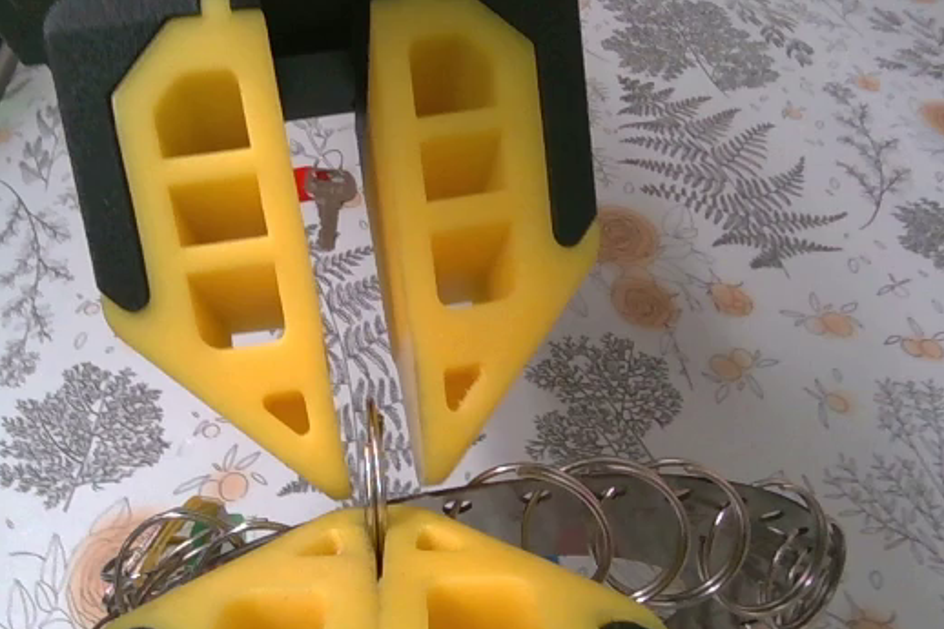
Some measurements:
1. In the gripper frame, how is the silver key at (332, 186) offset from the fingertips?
left by 0.7 in / down by 1.6 in / forward by 10.6 in
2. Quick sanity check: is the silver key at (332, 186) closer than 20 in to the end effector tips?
yes
